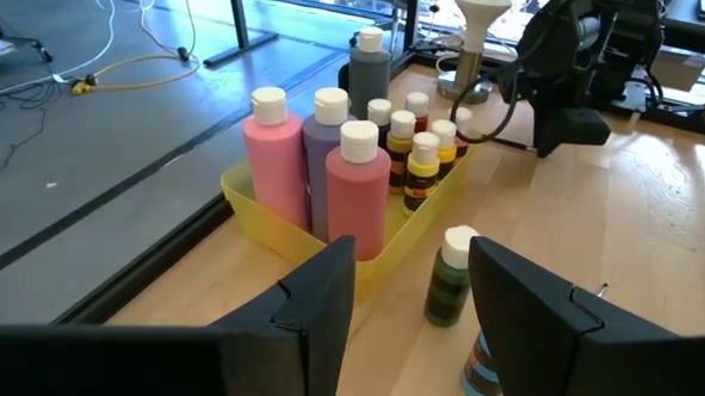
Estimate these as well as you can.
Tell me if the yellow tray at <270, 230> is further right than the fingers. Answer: no
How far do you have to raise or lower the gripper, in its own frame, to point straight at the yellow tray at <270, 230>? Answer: down by 11.3 centimetres
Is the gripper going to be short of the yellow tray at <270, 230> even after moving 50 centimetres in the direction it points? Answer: no
